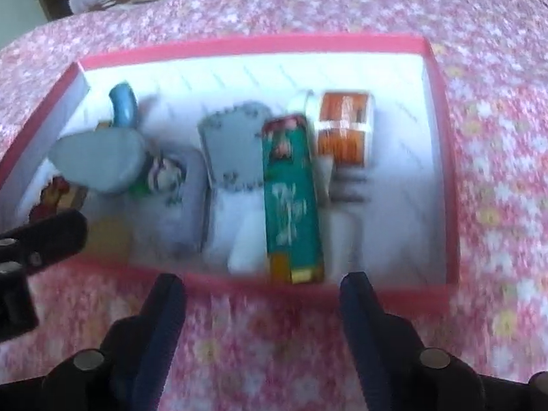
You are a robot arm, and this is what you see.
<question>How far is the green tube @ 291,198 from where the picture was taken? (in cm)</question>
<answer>around 16.8 centimetres</answer>
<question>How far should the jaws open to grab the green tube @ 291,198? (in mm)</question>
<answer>around 23 millimetres</answer>
